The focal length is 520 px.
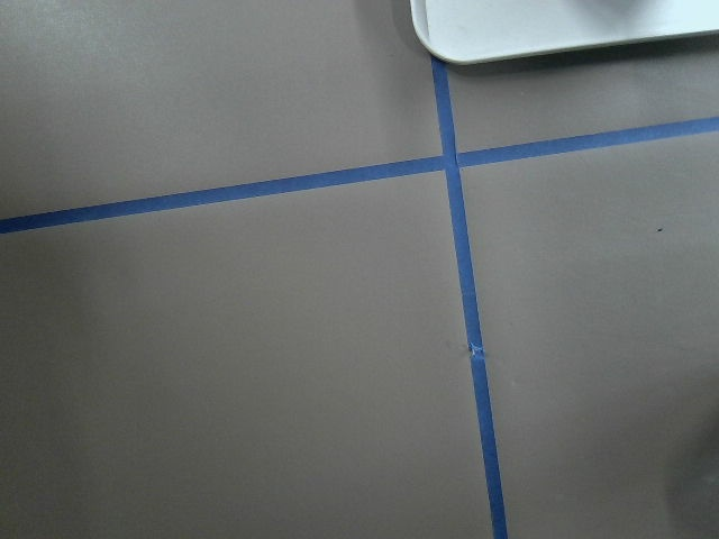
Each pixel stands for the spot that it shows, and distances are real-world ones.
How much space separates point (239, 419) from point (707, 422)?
330 millimetres

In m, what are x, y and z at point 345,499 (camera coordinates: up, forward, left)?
(-0.163, 0.375, 0.010)

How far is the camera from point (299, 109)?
36.6 cm

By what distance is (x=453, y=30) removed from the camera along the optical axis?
1.173 ft

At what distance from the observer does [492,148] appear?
0.364 meters

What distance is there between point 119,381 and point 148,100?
20.2 centimetres

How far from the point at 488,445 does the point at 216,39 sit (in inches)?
13.57

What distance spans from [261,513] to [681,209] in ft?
1.202

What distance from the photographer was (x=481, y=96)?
1.189 feet

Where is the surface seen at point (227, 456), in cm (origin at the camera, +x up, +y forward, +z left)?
(-13.3, 37.6, 9.5)

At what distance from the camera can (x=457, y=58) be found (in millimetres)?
350

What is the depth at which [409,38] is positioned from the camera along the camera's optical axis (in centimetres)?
36.2

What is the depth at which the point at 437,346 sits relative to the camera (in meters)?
0.369

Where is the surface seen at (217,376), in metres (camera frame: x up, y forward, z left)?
(-0.075, 0.375, 0.102)

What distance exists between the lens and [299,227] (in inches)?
14.54

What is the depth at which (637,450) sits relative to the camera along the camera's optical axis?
1.206 feet

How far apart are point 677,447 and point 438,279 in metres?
0.206

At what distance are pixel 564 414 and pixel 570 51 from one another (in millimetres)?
252
